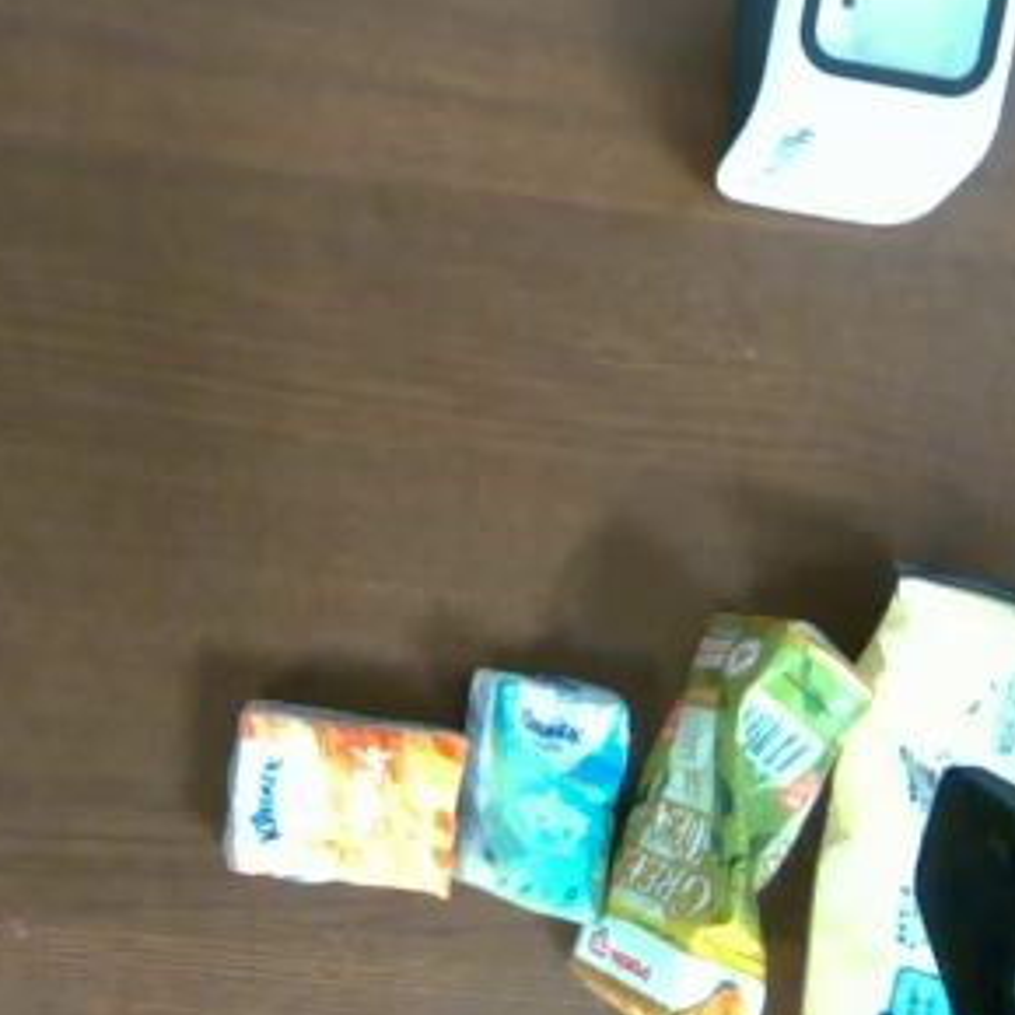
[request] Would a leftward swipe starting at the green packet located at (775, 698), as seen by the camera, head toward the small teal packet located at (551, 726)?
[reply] yes
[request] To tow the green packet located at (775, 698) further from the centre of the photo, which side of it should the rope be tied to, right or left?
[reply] right
